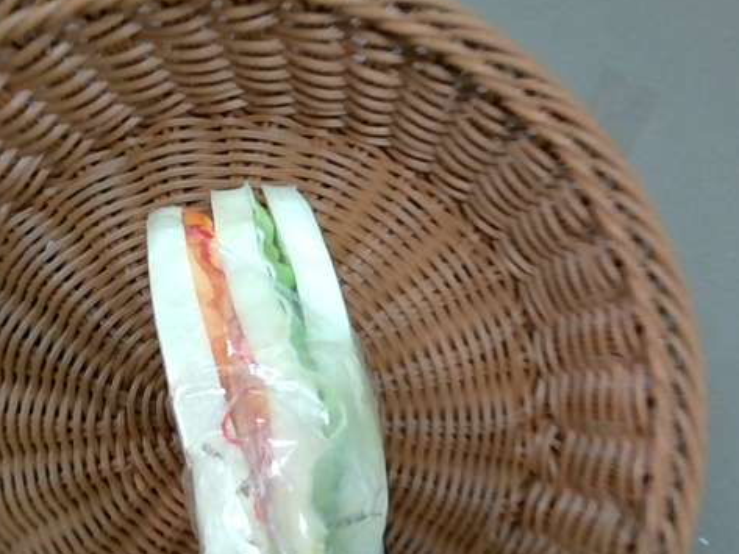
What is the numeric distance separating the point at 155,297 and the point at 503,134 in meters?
0.115

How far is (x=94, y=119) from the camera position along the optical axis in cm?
20.3

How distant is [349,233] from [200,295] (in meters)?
0.090

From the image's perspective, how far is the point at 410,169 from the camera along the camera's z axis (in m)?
0.223

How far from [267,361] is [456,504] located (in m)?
0.127

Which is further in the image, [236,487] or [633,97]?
[633,97]

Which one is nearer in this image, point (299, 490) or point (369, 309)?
point (299, 490)

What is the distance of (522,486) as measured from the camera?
0.224m

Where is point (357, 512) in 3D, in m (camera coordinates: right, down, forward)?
(-0.003, 0.050, 0.124)

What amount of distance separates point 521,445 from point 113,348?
0.506ft

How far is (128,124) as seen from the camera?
8.27 inches

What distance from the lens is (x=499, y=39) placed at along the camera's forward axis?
0.179 m

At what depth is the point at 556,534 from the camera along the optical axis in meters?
0.210

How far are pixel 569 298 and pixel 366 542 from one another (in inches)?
4.64

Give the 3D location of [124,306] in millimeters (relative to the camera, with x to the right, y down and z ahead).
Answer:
(-88, 11, 213)

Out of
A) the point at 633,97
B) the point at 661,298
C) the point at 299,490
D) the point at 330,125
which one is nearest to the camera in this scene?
the point at 299,490

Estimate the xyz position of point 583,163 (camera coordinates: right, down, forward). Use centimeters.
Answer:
(6.2, -3.3, 18.2)

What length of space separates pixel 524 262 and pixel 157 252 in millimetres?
129

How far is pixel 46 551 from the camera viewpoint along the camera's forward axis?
0.692 ft

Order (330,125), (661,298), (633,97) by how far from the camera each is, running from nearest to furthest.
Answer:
(661,298) < (330,125) < (633,97)

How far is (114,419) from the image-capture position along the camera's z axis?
21.3 cm

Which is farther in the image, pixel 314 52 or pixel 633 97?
pixel 633 97

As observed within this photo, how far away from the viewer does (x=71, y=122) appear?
20.0 centimetres
